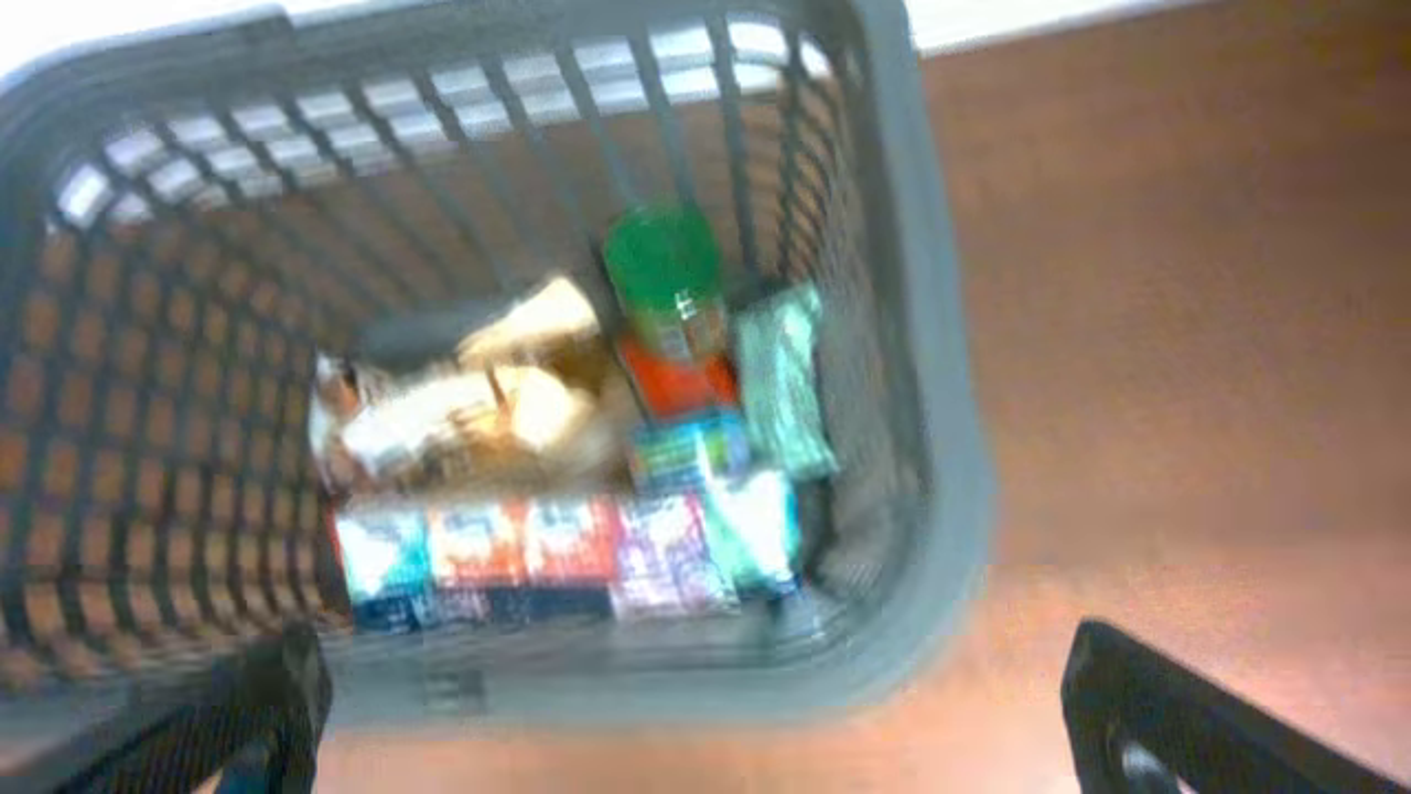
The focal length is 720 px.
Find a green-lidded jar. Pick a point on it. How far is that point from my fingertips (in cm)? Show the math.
Where the fingertips would meet: at (697, 658), depth ≈ 9.5 cm
Green-lidded jar: at (658, 250), depth ≈ 43.5 cm
Forward = object depth - fingertip depth = 43.5 - 9.5 = 34.0 cm
Right of the fingertips ≈ -2.5 cm
Down from the fingertips ≈ -12.3 cm
Distance = √(forward² + right² + down²) = √(34.0² + (-2.5)² + (-12.3)²) = 36.2 cm
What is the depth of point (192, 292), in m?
0.427
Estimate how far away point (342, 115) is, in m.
0.360
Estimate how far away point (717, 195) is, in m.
0.432
